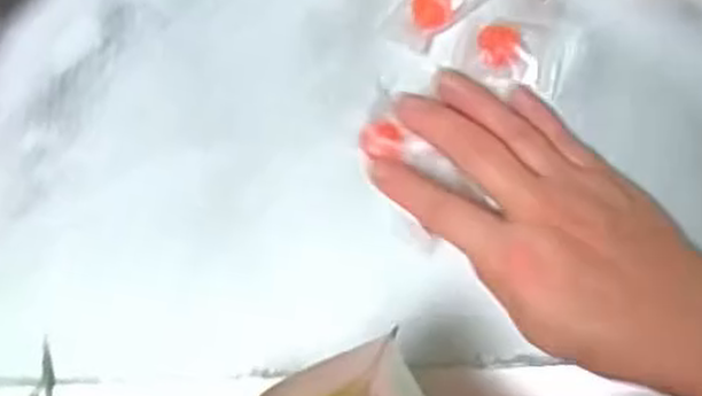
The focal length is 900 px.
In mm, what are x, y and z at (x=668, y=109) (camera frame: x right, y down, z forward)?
(155, -43, 424)

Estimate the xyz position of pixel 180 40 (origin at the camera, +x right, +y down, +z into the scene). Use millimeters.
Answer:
(-84, -81, 485)

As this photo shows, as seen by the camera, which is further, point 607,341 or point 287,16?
point 287,16

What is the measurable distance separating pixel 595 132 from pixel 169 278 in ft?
0.719

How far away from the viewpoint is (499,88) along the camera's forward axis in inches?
17.07

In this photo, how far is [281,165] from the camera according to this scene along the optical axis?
458 millimetres

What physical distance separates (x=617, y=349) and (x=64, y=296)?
0.268 meters

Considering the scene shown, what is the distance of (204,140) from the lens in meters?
0.470

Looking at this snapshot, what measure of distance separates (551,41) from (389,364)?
19.5cm

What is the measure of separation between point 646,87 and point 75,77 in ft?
0.950

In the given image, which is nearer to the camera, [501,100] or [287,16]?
[501,100]

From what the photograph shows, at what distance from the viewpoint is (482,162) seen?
403 mm

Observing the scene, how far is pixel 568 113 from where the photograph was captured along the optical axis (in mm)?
430

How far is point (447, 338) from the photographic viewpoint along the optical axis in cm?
42.9

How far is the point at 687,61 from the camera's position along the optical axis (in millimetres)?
423

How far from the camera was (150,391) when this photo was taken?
17.88 inches

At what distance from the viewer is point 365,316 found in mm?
437

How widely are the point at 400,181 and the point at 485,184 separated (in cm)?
4.3

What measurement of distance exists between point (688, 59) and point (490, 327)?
164mm

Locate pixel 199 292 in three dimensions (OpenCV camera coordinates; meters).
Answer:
(-0.071, 0.045, 0.458)

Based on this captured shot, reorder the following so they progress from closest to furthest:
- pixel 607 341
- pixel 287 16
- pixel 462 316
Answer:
pixel 607 341 < pixel 462 316 < pixel 287 16

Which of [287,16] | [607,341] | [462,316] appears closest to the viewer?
[607,341]
